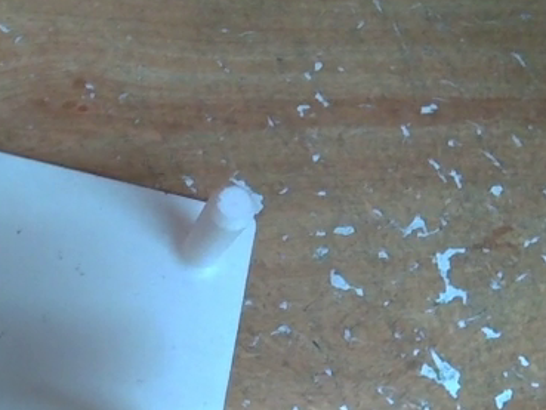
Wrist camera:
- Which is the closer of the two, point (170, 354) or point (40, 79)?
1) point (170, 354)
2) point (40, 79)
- 1) point (170, 354)
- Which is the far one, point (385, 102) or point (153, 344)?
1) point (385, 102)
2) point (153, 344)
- 1) point (385, 102)
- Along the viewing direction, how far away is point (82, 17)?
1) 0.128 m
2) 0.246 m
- 2) 0.246 m
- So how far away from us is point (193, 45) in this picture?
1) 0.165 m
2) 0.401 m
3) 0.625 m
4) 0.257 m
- 4) 0.257 m
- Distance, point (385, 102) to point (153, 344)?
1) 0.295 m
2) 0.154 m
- 2) 0.154 m
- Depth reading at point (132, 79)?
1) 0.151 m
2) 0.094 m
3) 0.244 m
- 3) 0.244 m
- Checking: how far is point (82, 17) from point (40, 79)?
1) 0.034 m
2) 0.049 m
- 1) 0.034 m
